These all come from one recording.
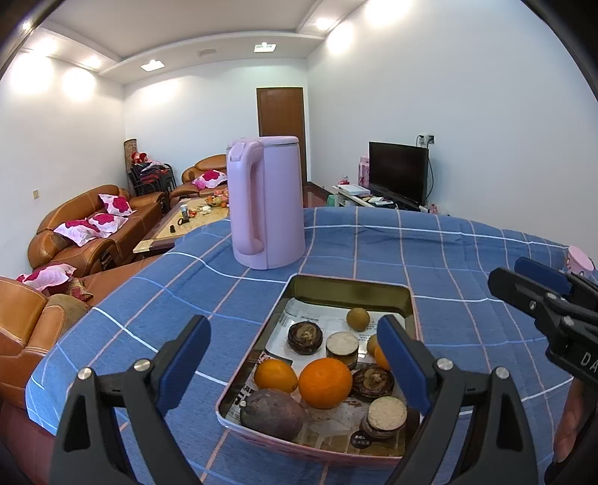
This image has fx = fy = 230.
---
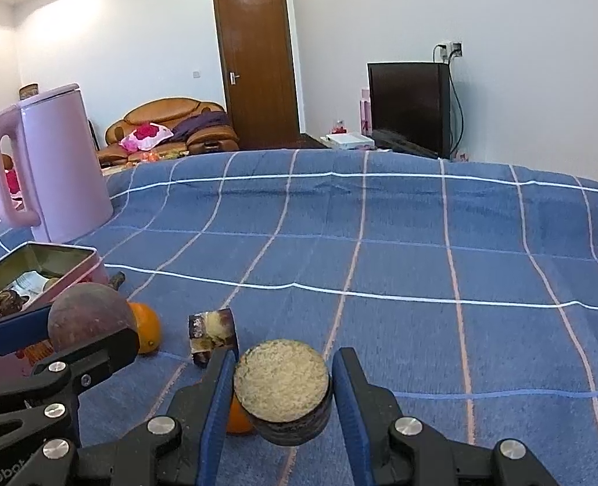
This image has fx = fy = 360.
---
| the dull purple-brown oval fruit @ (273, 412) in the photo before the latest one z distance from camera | 0.131 m. |
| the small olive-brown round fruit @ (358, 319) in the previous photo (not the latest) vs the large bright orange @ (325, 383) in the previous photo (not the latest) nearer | The large bright orange. |
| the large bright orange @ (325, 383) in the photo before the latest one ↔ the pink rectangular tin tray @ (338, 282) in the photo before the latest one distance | 0.137 m. |
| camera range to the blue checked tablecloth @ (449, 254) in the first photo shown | 0.373 m. |
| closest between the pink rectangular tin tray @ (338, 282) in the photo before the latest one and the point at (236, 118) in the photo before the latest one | The pink rectangular tin tray @ (338, 282) in the photo before the latest one. |
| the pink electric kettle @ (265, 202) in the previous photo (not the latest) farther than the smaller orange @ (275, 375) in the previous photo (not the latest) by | 0.162 m. |
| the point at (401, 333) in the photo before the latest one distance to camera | 0.089 m. |
